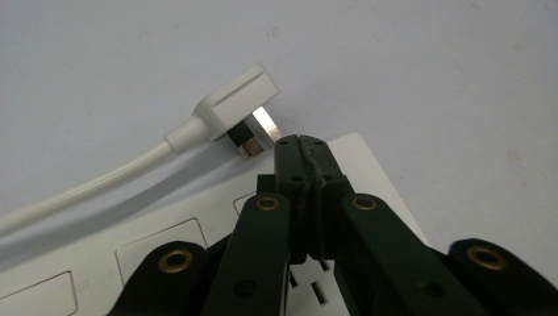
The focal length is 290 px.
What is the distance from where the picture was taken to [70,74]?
15.6 cm

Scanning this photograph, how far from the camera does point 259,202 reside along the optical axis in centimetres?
7.4

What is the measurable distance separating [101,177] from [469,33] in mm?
236

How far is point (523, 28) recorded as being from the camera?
0.201 meters

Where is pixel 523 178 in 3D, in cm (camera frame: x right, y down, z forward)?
(13.2, 1.1, 15.3)

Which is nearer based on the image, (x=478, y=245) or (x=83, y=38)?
(x=478, y=245)

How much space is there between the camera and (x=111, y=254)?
0.322 ft

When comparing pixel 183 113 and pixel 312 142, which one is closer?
pixel 312 142

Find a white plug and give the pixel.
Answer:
(230, 104)

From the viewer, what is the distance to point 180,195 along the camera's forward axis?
0.440 ft

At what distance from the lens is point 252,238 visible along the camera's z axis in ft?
0.201

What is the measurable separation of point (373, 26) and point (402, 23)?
22 millimetres

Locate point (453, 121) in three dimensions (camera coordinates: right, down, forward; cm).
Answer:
(10.1, -2.1, 16.4)

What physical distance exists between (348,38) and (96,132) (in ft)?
0.510

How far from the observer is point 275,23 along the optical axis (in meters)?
0.183

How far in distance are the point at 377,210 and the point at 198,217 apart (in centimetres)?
6.5

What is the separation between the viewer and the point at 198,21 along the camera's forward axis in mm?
179

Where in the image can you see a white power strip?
(99,253)

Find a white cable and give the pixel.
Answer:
[84,188]

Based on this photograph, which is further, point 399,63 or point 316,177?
point 399,63
